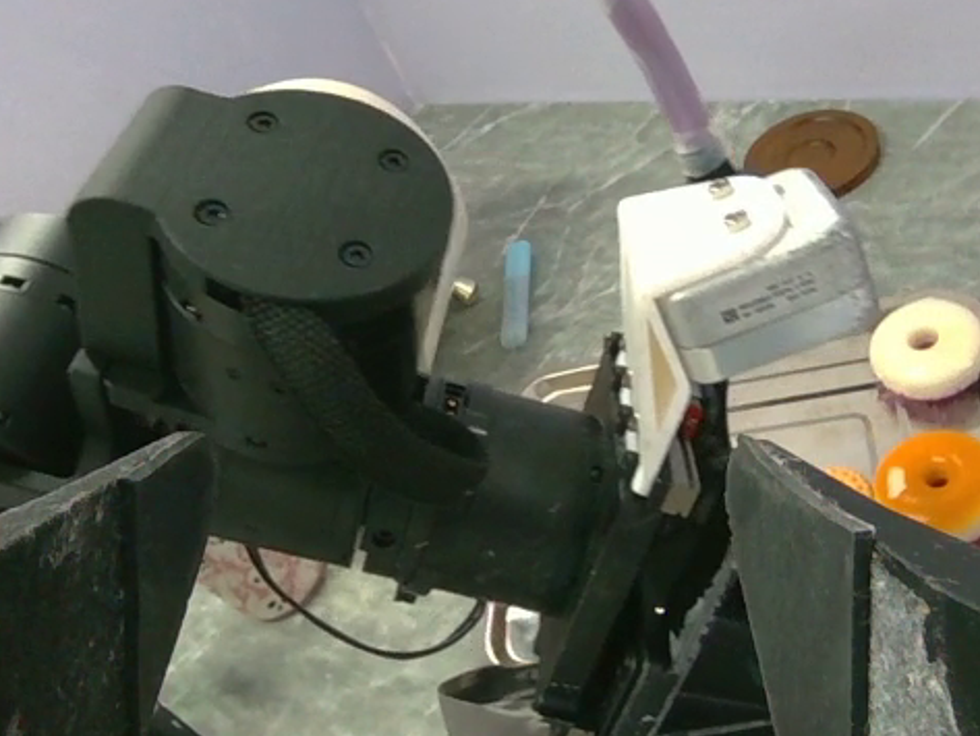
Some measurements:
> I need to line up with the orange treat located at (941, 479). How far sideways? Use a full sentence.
The sideways correction needed to align the end effector with the orange treat located at (941, 479) is 0.256 m right.
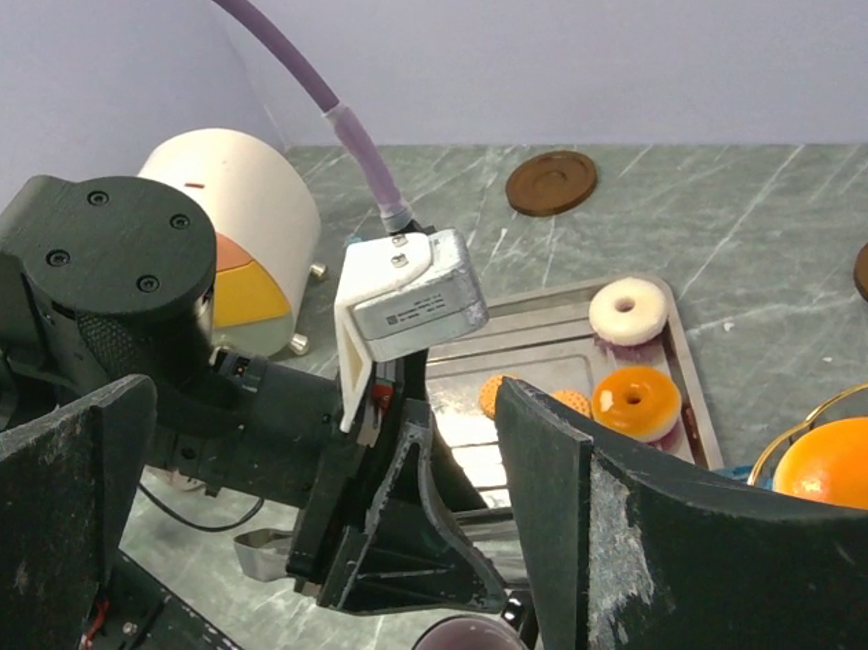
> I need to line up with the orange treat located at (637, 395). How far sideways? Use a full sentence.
The sideways correction needed to align the end effector with the orange treat located at (637, 395) is 0.253 m right.
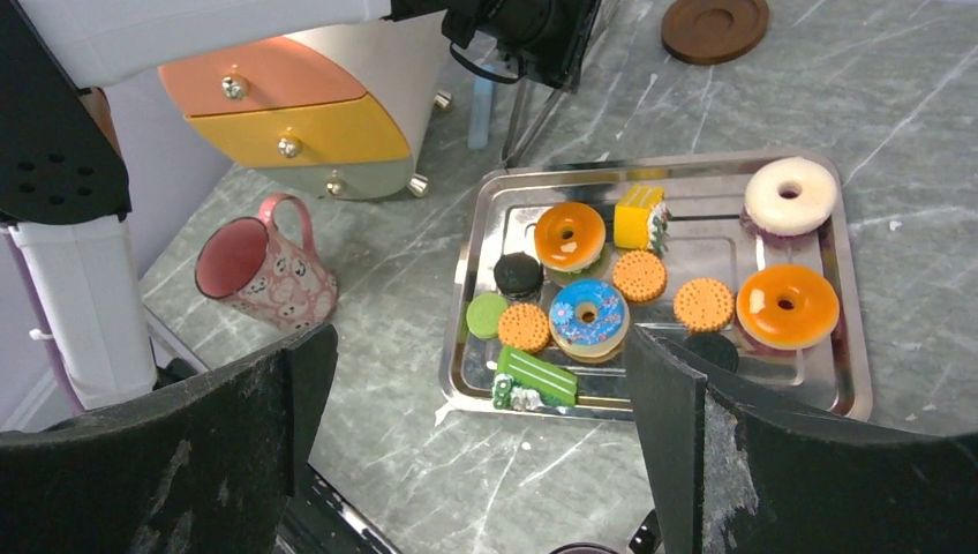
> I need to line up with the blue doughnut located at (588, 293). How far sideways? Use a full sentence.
The sideways correction needed to align the end effector with the blue doughnut located at (588, 293) is 0.084 m right.
